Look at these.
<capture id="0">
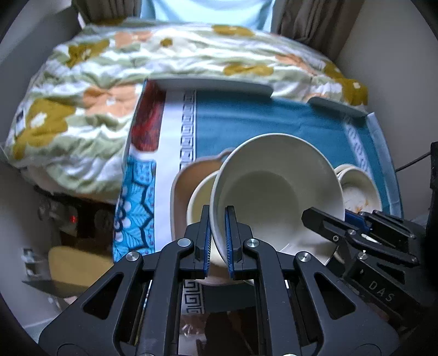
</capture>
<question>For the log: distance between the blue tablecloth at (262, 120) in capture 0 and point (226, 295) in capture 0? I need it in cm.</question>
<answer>Approx. 33.1 centimetres.</answer>
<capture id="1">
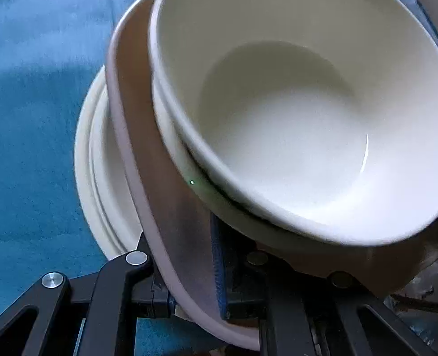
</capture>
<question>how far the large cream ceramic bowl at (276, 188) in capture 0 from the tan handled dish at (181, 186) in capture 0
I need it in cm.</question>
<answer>Approx. 11.3 centimetres.</answer>
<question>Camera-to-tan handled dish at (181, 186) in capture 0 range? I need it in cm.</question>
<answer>Approx. 20.2 centimetres.</answer>
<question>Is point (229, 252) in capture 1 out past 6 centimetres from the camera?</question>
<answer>Yep.</answer>
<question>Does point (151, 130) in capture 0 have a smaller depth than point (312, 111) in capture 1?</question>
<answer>Nope.</answer>
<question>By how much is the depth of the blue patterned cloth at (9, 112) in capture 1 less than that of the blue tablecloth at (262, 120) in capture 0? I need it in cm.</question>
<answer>18.0 centimetres.</answer>
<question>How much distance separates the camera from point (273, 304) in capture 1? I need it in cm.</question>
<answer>Approx. 6.8 centimetres.</answer>
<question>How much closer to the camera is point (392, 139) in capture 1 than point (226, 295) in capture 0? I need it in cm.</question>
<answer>9.1 centimetres.</answer>
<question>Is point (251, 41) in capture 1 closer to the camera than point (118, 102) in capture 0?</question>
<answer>Yep.</answer>
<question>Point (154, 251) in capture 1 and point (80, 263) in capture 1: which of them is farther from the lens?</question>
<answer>Point (80, 263) in capture 1.</answer>
